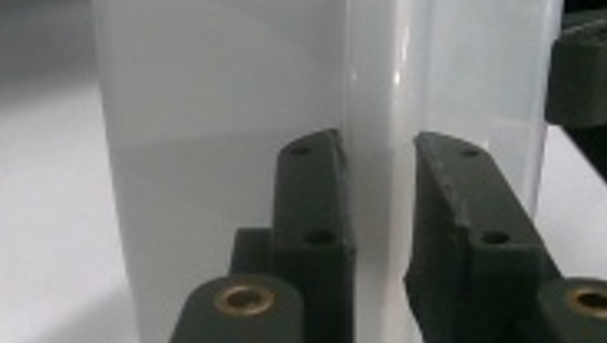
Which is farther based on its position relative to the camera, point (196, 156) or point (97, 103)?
point (97, 103)

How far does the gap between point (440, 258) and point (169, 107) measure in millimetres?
83

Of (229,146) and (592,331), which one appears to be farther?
(229,146)

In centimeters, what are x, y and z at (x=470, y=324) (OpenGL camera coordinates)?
(1.9, -1.8, -8.2)

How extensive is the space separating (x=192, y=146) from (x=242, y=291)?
8.4 cm

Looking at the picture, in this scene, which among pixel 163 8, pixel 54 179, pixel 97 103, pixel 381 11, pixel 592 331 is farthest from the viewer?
pixel 97 103

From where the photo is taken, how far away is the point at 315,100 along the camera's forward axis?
129 millimetres

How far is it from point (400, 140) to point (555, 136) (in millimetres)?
465

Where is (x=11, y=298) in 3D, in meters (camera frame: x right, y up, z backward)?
(-0.096, -0.042, -0.238)

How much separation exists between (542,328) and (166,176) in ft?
0.357

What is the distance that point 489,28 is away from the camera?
17.5cm

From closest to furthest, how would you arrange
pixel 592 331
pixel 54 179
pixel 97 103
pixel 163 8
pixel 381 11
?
pixel 592 331
pixel 381 11
pixel 163 8
pixel 54 179
pixel 97 103

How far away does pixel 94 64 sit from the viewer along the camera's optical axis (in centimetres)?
31.7

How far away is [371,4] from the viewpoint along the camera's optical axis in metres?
0.113

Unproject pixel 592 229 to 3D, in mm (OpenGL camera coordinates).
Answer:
(208, -42, -505)

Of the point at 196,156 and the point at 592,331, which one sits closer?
the point at 592,331

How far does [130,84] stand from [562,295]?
4.48 inches

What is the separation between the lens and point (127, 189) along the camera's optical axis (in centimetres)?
17.0

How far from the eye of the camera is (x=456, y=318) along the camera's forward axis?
0.083 meters

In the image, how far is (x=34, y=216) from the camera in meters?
0.261

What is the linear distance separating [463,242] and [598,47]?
0.120 metres

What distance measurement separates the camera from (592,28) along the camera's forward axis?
201 mm

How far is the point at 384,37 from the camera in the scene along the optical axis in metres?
0.114
